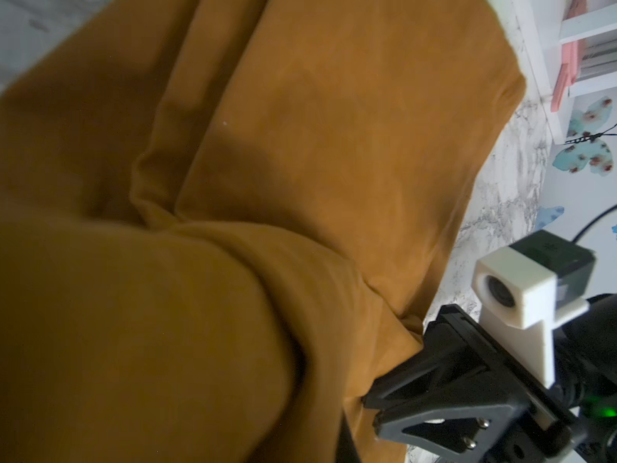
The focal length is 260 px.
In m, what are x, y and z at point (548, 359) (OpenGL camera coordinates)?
(0.140, -0.070, -0.150)

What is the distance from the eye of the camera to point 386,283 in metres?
0.150

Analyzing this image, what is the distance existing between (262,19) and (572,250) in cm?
17.8

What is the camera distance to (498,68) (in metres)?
0.162

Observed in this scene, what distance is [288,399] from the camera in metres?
0.061

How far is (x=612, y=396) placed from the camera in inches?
6.97

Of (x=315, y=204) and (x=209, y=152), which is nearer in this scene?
(x=209, y=152)

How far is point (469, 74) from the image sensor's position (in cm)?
15.5

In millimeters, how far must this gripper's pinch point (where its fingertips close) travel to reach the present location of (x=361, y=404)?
99

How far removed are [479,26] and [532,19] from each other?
0.298 metres

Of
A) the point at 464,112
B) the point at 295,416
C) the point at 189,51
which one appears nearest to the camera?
the point at 295,416

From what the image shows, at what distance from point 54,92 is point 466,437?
0.814 ft

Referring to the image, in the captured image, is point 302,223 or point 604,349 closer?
point 302,223

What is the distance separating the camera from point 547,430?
0.147 m

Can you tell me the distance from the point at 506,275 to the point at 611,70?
26.23 inches

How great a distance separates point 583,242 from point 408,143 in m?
0.686

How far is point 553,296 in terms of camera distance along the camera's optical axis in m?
0.132

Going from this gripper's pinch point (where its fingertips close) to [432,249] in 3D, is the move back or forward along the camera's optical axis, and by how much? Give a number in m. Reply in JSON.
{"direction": "forward", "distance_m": 0.083}

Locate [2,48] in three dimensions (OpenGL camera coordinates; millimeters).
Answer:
(-82, 46, -70)

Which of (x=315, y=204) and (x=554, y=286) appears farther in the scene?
(x=554, y=286)

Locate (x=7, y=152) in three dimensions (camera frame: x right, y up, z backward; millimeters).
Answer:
(-75, 18, -65)

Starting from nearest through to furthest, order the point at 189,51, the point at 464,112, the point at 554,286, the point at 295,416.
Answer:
the point at 295,416
the point at 189,51
the point at 554,286
the point at 464,112

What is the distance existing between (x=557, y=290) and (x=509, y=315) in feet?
0.081

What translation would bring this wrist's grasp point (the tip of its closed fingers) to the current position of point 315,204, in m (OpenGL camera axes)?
(0.003, 0.062, -0.015)

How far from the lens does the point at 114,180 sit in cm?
7.7

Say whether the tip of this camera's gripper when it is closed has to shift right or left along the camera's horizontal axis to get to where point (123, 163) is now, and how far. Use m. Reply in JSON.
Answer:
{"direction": "left", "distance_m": 0.056}

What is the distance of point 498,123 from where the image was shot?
7.11 inches
